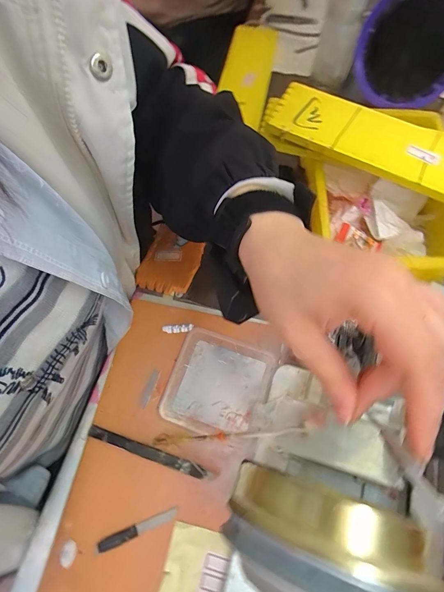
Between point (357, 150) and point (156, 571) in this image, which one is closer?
point (156, 571)

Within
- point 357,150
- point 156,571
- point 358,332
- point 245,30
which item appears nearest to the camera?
point 358,332

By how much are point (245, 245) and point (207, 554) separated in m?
0.29

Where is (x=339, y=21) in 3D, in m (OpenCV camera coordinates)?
(0.170, -0.399, 0.466)

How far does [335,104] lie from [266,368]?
1.068 feet

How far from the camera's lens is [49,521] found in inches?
12.07

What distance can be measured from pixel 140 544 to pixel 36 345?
0.724 feet

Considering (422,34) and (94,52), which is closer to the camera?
(94,52)

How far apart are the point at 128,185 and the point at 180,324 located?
176 mm

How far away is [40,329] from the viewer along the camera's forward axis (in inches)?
8.46

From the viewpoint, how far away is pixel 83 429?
0.34m

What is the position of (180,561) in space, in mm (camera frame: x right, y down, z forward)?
(-38, 243, 294)

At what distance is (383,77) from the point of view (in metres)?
0.54

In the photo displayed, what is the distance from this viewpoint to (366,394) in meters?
0.17

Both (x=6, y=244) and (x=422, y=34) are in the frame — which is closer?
(x=6, y=244)

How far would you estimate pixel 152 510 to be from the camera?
12.24 inches

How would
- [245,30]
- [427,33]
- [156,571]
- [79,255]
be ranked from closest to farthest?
[79,255] → [156,571] → [427,33] → [245,30]

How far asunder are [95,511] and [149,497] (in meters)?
0.05

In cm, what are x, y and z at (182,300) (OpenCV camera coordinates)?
(-5.0, 0.6, 40.1)

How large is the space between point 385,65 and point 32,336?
63.8 cm

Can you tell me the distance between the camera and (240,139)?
24.8 cm

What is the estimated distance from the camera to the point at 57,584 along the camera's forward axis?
28.9cm

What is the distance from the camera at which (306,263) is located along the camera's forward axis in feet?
0.56
